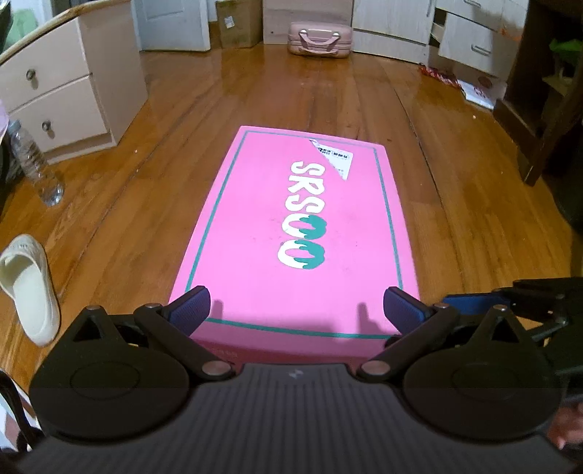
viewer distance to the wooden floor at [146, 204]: 0.417 m
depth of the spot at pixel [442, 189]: 0.457 m
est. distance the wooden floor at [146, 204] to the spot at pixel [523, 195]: 0.792 m
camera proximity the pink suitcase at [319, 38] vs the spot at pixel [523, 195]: the spot at pixel [523, 195]
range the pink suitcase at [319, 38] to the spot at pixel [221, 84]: 0.504 m
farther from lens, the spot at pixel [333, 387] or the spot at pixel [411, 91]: the spot at pixel [411, 91]
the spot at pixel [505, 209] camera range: 0.439 m
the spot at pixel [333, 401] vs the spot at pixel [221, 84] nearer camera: the spot at pixel [333, 401]
